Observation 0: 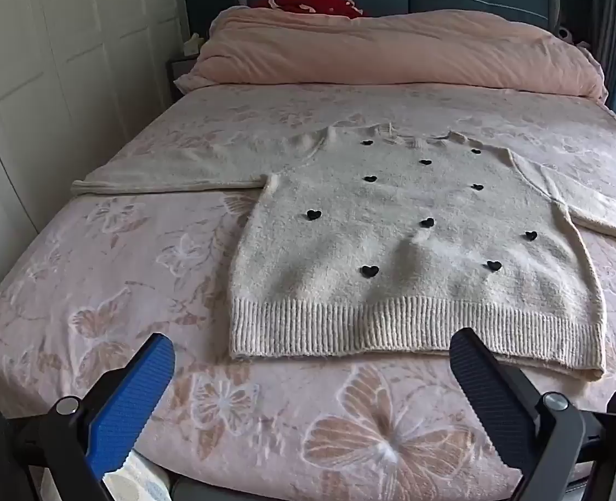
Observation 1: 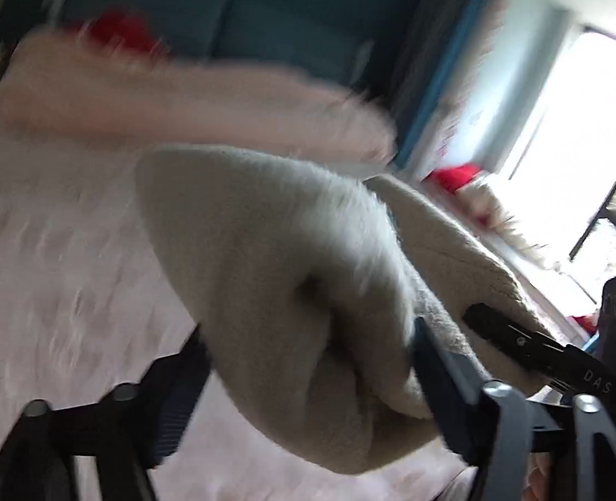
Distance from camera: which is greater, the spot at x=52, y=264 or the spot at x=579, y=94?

The spot at x=579, y=94

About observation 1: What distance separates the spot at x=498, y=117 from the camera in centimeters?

215.7 cm

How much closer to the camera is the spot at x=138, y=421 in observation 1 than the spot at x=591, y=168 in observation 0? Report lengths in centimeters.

51.3 cm

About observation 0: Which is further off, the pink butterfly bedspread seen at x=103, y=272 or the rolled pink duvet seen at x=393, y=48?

The rolled pink duvet

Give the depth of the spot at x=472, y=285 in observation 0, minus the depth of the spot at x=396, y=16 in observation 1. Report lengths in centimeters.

-153.3 cm

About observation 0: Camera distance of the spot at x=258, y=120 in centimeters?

75.1 cm

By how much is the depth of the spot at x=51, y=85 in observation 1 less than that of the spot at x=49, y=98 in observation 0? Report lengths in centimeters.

21.7 cm

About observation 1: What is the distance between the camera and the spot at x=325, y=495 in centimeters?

34.5 cm

